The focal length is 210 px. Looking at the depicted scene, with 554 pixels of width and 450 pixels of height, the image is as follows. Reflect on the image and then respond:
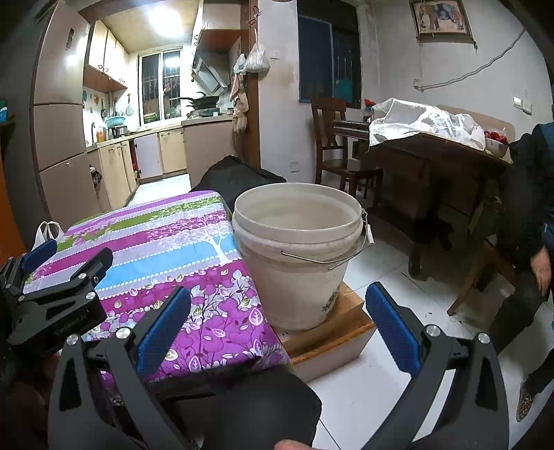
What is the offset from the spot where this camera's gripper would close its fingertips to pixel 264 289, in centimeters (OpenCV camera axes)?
(-2.7, 7.5, 24.7)

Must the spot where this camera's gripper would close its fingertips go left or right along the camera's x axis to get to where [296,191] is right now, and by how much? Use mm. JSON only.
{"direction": "right", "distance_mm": 42}

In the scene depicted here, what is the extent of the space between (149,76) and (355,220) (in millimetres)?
4052

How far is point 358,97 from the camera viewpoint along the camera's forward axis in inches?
71.95

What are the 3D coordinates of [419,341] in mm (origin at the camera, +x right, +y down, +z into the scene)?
(56, 45, 62)

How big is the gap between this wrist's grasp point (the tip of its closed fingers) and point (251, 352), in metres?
0.133

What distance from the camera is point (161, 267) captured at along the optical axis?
1.082 feet

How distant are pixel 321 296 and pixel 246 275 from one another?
0.515 feet

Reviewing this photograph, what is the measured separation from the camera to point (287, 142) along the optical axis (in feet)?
5.387

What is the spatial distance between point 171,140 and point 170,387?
326.0 cm

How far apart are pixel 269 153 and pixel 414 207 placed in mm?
1139

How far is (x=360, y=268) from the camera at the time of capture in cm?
107.9

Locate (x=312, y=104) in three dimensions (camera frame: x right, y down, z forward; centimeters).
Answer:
(25.5, -92.1, 137.4)

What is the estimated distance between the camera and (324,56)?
56.94 inches

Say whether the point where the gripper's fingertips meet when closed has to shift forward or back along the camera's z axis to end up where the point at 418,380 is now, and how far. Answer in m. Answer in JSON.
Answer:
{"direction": "back", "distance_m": 0.086}

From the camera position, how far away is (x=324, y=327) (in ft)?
1.506

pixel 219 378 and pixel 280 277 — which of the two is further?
pixel 280 277

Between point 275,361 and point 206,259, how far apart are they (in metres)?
0.205

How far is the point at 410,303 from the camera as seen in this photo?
0.821 metres

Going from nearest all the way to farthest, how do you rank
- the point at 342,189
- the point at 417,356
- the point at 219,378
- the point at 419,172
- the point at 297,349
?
the point at 417,356, the point at 219,378, the point at 297,349, the point at 419,172, the point at 342,189

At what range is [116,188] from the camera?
1660 mm

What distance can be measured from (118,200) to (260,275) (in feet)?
7.022

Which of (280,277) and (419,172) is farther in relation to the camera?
(419,172)

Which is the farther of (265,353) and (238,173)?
(238,173)

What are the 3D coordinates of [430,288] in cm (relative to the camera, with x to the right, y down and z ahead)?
(80.8, 31.9, 88.2)

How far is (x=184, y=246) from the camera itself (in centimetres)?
38.7

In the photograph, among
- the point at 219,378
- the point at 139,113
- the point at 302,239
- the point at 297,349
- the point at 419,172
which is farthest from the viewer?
the point at 139,113
